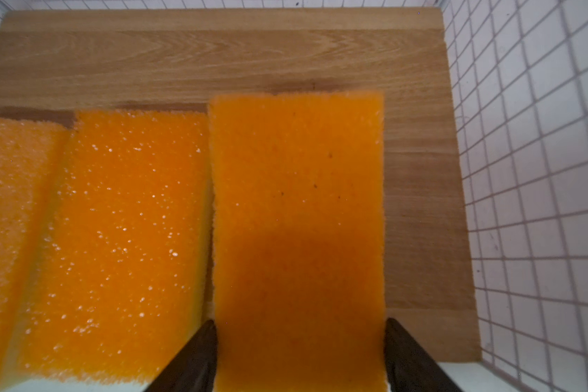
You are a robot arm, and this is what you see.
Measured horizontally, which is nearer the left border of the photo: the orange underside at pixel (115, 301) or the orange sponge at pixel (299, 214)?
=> The orange underside
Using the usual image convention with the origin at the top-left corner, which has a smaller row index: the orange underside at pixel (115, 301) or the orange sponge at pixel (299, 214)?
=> The orange sponge
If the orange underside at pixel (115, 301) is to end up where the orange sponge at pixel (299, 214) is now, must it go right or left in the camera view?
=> Right
